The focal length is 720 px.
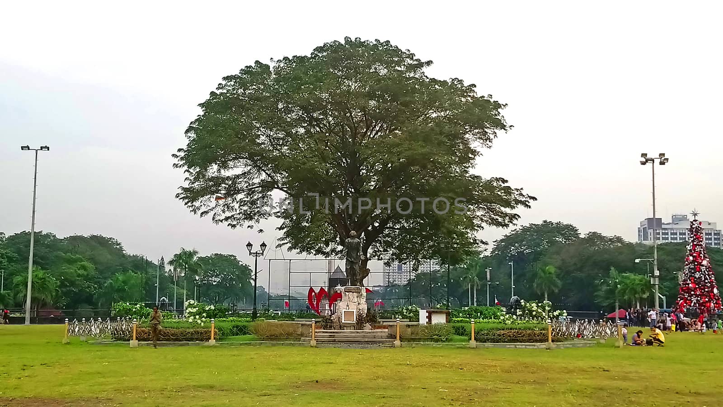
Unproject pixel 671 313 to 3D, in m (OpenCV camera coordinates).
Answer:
(18.43, 6.56, 42.53)

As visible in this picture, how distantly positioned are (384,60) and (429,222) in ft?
25.7

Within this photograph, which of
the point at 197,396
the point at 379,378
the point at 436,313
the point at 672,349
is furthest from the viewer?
the point at 436,313

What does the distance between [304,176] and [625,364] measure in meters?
17.2

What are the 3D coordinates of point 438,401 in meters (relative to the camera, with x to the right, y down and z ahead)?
(1.15, 2.94, 10.62)

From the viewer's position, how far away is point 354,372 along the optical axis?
1471cm

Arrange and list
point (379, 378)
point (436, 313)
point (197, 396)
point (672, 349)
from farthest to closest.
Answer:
point (436, 313), point (672, 349), point (379, 378), point (197, 396)

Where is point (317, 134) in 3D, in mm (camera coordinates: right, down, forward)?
(-1952, -3074, 31719)

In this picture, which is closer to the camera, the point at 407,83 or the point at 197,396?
the point at 197,396

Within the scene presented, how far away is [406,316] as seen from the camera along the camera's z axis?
3466 cm

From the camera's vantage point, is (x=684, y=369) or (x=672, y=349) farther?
(x=672, y=349)

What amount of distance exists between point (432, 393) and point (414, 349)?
34.5ft

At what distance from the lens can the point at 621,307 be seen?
74.7 metres

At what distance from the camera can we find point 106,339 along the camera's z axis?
25062mm

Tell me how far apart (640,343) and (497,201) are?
1125cm

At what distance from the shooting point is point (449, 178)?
105 feet

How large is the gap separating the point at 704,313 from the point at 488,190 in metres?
16.2

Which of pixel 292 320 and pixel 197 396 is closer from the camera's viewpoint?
pixel 197 396

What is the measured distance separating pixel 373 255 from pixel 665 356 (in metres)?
19.3

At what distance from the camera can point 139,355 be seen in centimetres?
1912

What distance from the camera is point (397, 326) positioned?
22.7m

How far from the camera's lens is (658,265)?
2901 inches

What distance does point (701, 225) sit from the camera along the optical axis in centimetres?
4269
